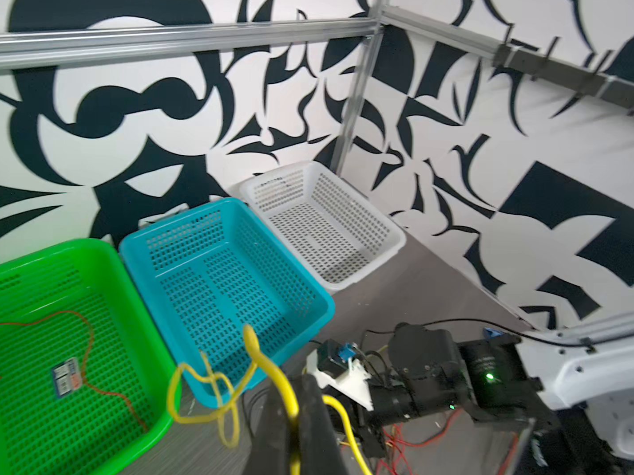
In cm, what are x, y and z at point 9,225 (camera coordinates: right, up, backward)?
(-50.8, 1.8, -44.2)

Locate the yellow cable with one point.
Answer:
(204, 413)

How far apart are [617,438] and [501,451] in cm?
17.6

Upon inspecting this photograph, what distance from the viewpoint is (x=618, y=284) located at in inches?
26.32

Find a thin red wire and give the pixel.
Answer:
(77, 314)

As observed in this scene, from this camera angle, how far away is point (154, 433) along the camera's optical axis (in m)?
0.360

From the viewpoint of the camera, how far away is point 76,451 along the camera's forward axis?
0.395 metres

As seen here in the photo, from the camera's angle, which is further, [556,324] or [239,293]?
[556,324]

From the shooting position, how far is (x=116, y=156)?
0.509m

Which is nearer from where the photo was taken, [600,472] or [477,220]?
[600,472]

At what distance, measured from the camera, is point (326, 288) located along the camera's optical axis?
0.564 metres

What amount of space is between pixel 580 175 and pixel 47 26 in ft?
3.036

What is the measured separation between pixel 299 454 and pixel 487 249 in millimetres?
876

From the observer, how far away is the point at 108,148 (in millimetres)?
491

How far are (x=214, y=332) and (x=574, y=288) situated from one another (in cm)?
78.5

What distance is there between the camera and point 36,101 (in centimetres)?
38.2

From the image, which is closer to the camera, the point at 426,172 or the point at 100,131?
the point at 100,131

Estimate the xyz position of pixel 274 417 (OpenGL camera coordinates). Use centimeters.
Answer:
(-1.1, -4.2, -7.6)

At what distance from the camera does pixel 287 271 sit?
1.945 ft
